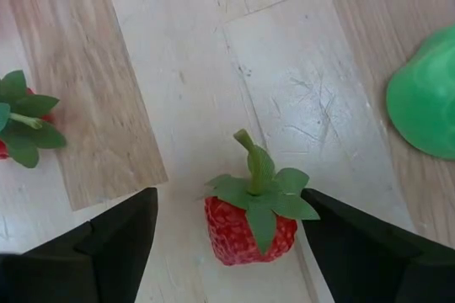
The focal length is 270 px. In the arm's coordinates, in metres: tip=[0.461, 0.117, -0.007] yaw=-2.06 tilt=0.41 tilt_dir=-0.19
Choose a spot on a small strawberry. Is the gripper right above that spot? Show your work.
Small strawberry: pixel (252, 220)
Where the gripper would land: (231, 198)
Offset right in the image ≈ 0.007 m
Offset up in the image ≈ -0.003 m
Image right, in the arm's axes = (cos(yaw), sin(yaw)) = (cos(-2.06), sin(-2.06)) = (-0.470, -0.883)
Image up, in the arm's axes = (-sin(yaw), cos(yaw)) = (0.883, -0.470)
Move = offset right * image right + offset up * image up = 0.007 * (-0.470, -0.883) + (-0.003) * (0.883, -0.470) = (-0.006, -0.005) m
Target = tip + move = (0.461, 0.117) + (-0.006, -0.005) = (0.455, 0.112) m
Length of the move = sqrt((-0.006)^2 + (-0.005)^2) = 0.008 m
Lined up (within 0.02 m)? 0.008 < 0.02, so yes
